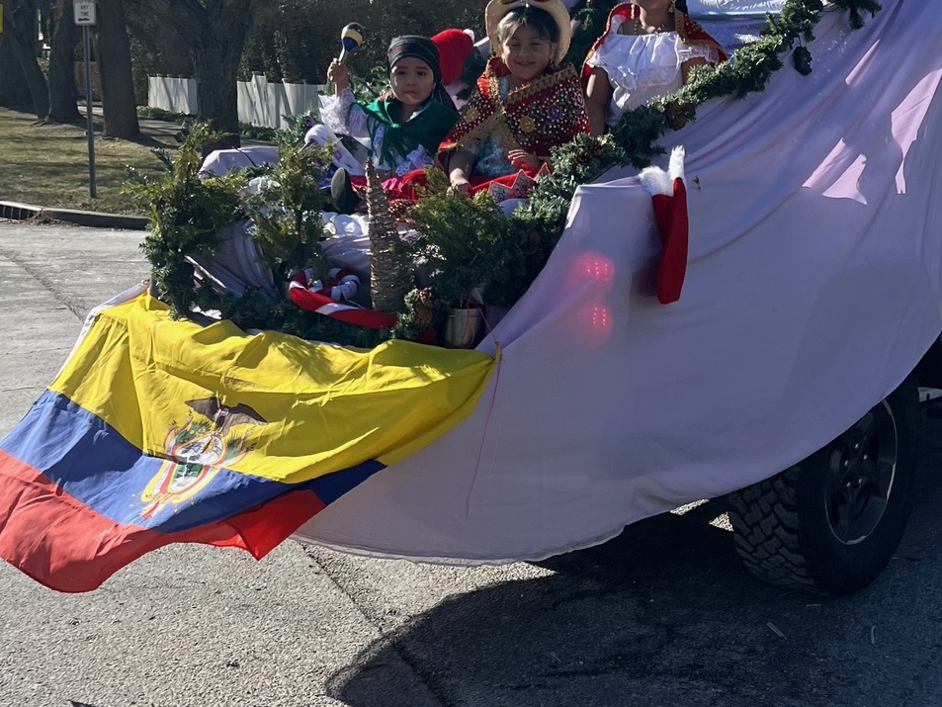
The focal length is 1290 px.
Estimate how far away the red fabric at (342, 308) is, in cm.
356.2
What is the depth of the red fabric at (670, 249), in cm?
345.7
